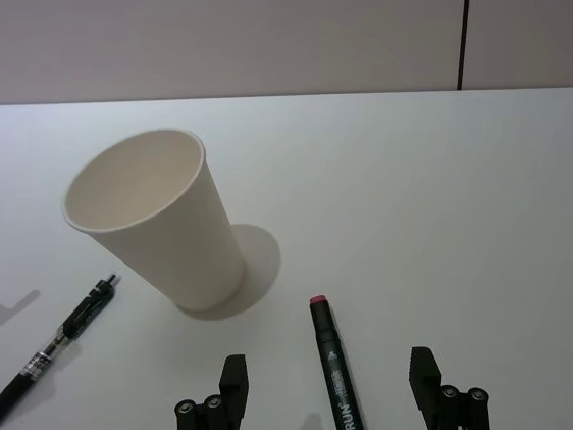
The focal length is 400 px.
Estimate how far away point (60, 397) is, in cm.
28.7
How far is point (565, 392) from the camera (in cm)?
24.3
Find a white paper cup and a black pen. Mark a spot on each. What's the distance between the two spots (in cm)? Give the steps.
White paper cup: pixel (144, 198), depth ≈ 28.2 cm
Black pen: pixel (101, 295), depth ≈ 32.4 cm
Difference across the image ≈ 9.1 cm
Depth difference = 32.4 − 28.2 = 4.2 cm
Straight-line distance = √(difference across the image² + depth difference²) = √(9.1² + 4.2²) = 10.0 cm
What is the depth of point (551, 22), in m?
0.34
